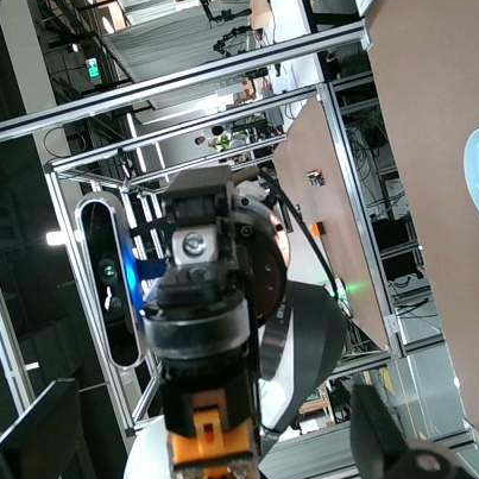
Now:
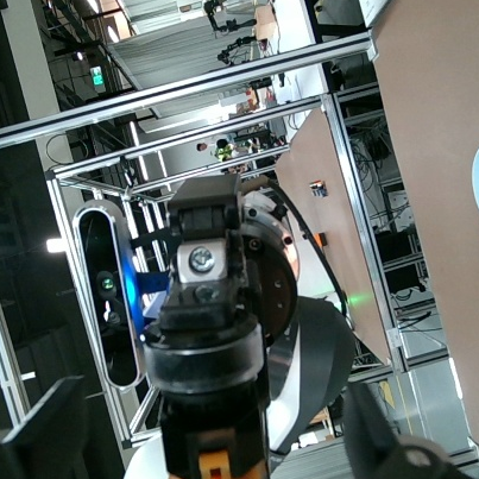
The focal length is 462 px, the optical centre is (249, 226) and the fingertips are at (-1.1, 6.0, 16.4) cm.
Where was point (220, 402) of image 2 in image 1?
[211, 367]
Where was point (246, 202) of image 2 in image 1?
[239, 192]
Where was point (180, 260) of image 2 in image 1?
[174, 245]
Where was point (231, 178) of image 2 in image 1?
[222, 169]
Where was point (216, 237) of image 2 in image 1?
[208, 223]
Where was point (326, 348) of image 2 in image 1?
[318, 329]
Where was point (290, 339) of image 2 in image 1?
[284, 322]
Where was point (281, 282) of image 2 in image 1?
[271, 266]
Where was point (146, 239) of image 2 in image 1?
[145, 228]
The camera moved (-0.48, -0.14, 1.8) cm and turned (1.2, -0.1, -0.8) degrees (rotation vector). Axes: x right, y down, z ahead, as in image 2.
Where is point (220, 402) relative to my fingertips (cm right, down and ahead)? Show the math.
Match in image 1: (211, 367)
Lens distortion: small
Corrected for the turn = (211, 367) rotated by (-1.2, 0.1, 0.8) degrees = (210, 377)
Shift in y = 377 - 402 = -25 px
Pixels from centre = 377 - 226 = 151 px
Depth = (focal length × move down - pixels from centre × move ahead) / shift = (462 × (-0.14) - 151 × 1.8) / (-25) = (-64.68 - 271.8) / (-25) = -336.48 / (-25) = 13.5 cm
Right of the camera = (x - centre x) × depth / focal length = (220 - 249) × 13.5 / 462 = -0.8 cm
Down from the camera = (y - centre y) × depth / focal length = (402 - 226) × 13.5 / 462 = 5.1 cm
Offset = (right, down, depth) - fingertips = (-0.8, 5.1, 13.5) - (-1.1, 6.0, 16.4) = (0.3, -0.9, -2.9) cm
Between the fingers? maybe
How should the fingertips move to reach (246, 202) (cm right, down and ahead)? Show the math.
Match in image 1: (239, 192)
Lens distortion: small
Corrected for the turn = (239, 192) rotated by (-1.2, 0.1, 0.8) degrees = (240, 202)
Shift in x = 240 - 246 = -6 px, too small to triangulate
Depth ≈ 31.2 cm
Right of the camera = (x - centre x) × depth / focal length = (246 - 249) × 31.2 / 462 = -0.2 cm
Down from the camera = (y - centre y) × depth / focal length = (202 - 226) × 31.2 / 462 = -1.6 cm
Offset = (right, down, depth) - fingertips = (-0.2, -1.6, 31.2) - (-1.1, 6.0, 16.4) = (0.9, -7.6, 14.8) cm
Between the fingers? no
